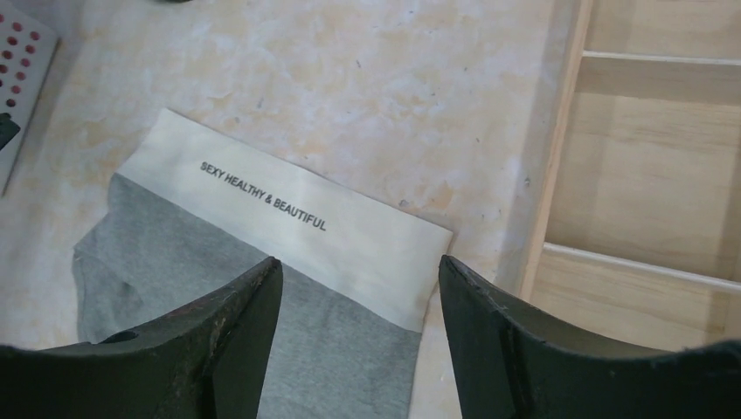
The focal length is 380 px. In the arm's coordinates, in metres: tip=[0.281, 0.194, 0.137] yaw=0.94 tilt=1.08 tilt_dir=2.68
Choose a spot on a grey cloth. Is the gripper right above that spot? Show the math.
Grey cloth: at (155, 257)
Where the gripper would land: (415, 272)
Gap right in the image ≈ -0.233 m
Gap up in the image ≈ 0.013 m
Image right, in the arm's axes = (cos(yaw), sin(yaw)) = (cos(0.94), sin(0.94)) = (0.590, 0.808)
Image up, in the arm's axes = (-sin(yaw), cos(yaw)) = (-0.808, 0.590)
Move = gap right × image right + gap up × image up = -0.233 × (0.590, 0.808) + 0.013 × (-0.808, 0.590) = (-0.148, -0.181) m
New position = tip + move = (0.281, 0.194) + (-0.148, -0.181) = (0.133, 0.013) m
Distance to move = √((-0.148)² + (-0.181)²) = 0.234 m
Lined up (within 0.02 m)? 0.234 ≥ 0.02, so no
